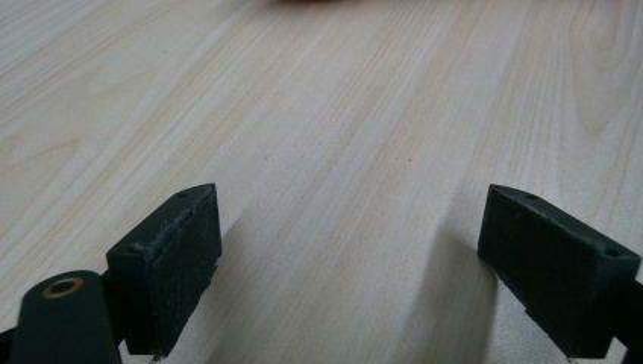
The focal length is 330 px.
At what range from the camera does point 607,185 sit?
115 mm

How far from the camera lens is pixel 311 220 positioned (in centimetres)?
10.8

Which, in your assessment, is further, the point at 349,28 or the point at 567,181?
the point at 349,28

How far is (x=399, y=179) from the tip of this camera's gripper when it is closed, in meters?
0.020

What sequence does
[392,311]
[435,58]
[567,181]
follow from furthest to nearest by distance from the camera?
[435,58], [567,181], [392,311]

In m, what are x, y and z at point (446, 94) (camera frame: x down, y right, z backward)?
(-0.036, 0.051, -0.134)

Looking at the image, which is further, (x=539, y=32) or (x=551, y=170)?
(x=539, y=32)

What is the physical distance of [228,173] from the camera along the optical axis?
0.381 feet

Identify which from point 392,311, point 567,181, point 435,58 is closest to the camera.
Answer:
point 392,311

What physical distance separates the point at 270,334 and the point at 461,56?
13.5 cm

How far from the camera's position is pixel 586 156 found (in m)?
0.121

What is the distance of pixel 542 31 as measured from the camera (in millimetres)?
153

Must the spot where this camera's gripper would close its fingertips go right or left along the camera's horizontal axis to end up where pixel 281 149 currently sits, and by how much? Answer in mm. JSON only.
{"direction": "left", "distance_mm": 24}

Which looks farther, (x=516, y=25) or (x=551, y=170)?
(x=516, y=25)

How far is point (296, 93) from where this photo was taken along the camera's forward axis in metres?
0.134

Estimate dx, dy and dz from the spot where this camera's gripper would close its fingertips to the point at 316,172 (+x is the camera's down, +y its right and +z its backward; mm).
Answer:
(-11, -12, -3)

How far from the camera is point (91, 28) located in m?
0.151

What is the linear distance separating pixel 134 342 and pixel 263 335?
3.9 centimetres

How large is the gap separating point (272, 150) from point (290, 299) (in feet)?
0.172

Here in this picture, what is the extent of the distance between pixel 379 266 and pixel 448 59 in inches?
3.82

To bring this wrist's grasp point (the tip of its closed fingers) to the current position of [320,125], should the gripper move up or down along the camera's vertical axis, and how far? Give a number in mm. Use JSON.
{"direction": "up", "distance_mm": 29}

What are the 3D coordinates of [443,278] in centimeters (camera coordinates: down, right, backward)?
(2.9, 3.7, -10.0)

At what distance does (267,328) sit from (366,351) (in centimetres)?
2.8

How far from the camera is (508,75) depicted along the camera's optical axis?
0.457 feet

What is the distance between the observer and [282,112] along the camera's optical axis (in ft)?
0.423

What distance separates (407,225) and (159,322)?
0.248ft

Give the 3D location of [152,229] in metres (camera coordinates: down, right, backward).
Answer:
(0.009, -0.033, -0.064)
